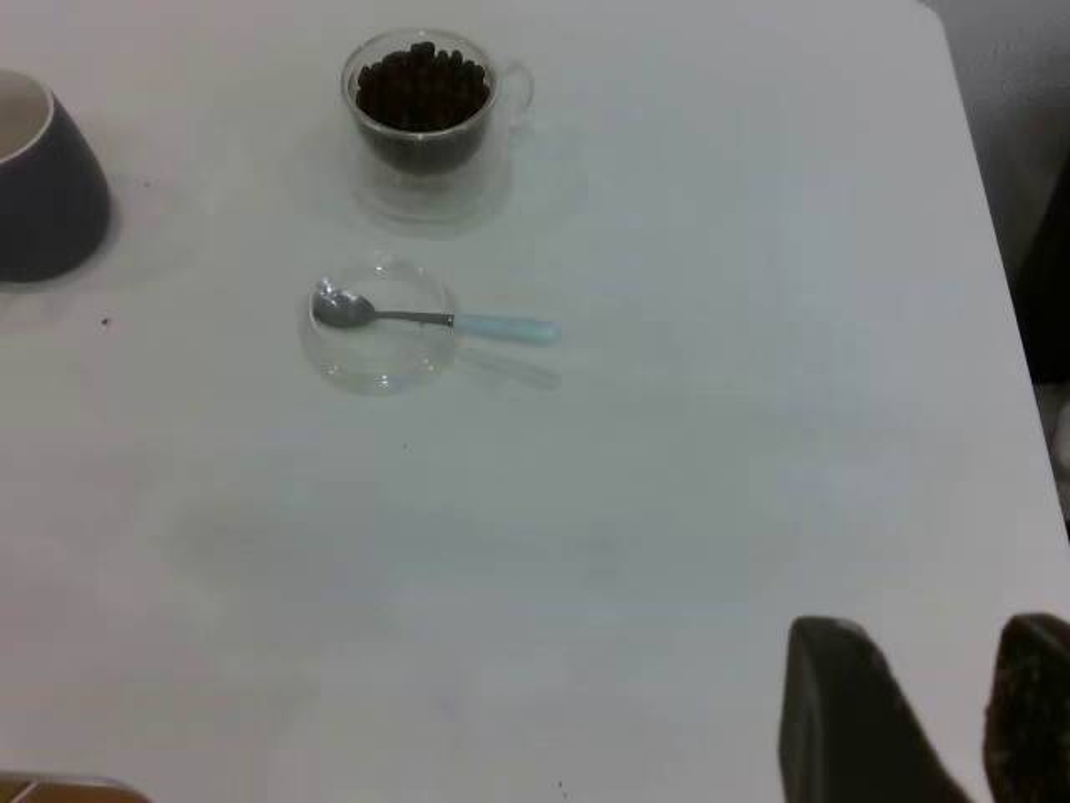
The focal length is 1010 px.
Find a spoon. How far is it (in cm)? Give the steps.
Location: (340, 308)
Opposite edges: (313, 300), (543, 344)
Apparent size = √((543 − 313)² + (344 − 300)²) = 234 px
Physical size ≈ 12.9 cm
Distance from the camera = focal length × physical size ÷ apparent size = 1010 × 12.9 ÷ 234 = 55.7 cm
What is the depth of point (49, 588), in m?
0.477
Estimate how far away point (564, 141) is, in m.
0.642
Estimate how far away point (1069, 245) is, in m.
0.959
